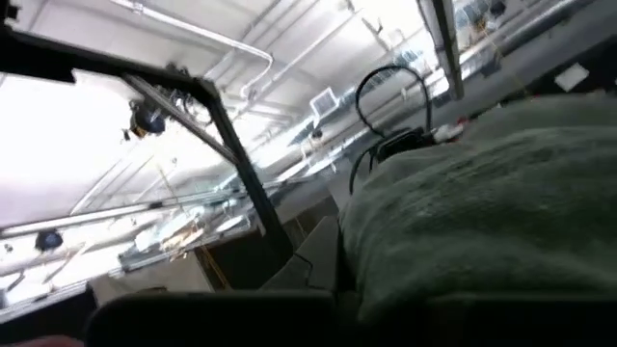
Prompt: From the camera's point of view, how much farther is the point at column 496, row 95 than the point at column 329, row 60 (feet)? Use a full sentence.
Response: Behind the point at column 329, row 60, at a greater camera distance, sits the point at column 496, row 95, by 3.2 feet.

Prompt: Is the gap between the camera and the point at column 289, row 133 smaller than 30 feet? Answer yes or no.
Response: Yes.

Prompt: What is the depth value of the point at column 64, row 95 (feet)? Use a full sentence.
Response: The image puts the point at column 64, row 95 at a depth of 7.5 feet.

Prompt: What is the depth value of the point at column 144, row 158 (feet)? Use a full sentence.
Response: From where the picture was taken, the point at column 144, row 158 is about 11.0 feet away.

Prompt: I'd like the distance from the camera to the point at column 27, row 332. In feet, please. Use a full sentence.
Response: The estimated depth of the point at column 27, row 332 from the camera is 5.2 feet.

